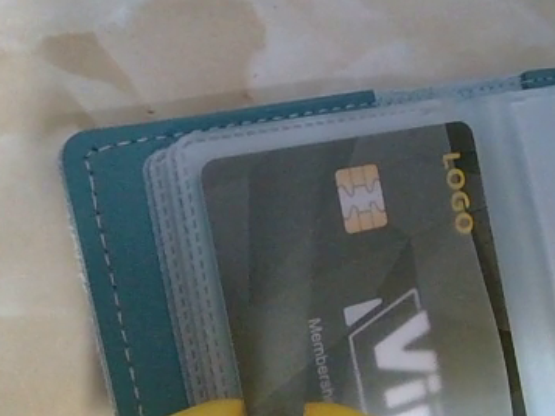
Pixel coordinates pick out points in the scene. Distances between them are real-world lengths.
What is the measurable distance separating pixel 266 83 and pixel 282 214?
0.028 meters

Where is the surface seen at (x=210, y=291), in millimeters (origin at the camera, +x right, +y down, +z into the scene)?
(-10, 13, 94)

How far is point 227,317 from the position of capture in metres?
0.094

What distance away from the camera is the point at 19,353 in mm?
91

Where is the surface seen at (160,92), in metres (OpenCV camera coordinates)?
(-0.020, -0.020, 0.105)

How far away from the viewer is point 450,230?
114 mm

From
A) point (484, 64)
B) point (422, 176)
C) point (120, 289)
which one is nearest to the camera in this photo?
point (120, 289)

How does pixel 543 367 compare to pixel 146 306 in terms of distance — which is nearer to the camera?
pixel 146 306

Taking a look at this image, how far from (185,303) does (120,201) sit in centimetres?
1.8

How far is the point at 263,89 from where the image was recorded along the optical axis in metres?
0.113

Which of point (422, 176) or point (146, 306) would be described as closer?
point (146, 306)

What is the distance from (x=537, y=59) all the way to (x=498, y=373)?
0.249 ft

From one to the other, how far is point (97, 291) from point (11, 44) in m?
0.041

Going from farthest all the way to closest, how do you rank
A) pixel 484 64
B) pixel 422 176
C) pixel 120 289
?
pixel 484 64 > pixel 422 176 > pixel 120 289

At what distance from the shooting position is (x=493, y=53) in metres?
0.140

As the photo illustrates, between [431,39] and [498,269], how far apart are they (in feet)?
0.167

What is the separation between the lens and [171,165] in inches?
3.70

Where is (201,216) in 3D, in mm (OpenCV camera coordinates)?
(-12, 1, 95)

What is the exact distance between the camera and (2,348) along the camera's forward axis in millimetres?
90

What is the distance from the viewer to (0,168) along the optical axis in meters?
0.092

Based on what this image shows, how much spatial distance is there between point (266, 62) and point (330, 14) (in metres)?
0.018

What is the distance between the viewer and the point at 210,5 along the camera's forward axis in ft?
0.362
